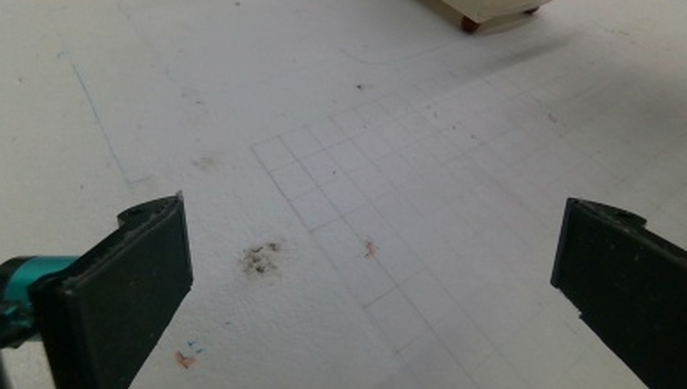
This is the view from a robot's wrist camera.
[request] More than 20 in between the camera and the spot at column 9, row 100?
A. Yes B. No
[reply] B
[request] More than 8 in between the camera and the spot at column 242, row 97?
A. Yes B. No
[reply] A
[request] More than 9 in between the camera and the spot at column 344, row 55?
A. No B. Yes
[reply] B
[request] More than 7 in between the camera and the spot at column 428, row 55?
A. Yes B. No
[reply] A
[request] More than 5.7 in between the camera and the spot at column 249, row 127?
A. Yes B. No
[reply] A
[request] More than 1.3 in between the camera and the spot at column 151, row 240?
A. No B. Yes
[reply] B
